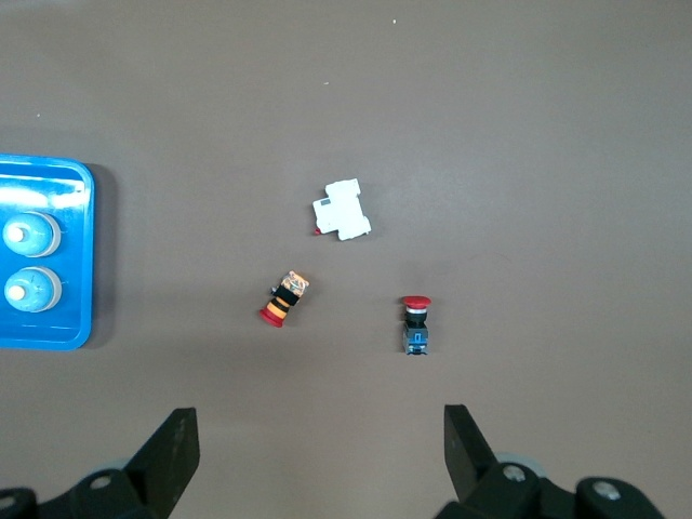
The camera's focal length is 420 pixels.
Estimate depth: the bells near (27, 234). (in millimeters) 552 mm
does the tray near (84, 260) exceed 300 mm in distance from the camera yes
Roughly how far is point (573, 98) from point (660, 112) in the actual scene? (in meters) 0.127 m
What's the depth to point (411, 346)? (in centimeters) 58.1 cm
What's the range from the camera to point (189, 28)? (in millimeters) 573 mm
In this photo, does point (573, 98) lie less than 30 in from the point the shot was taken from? yes
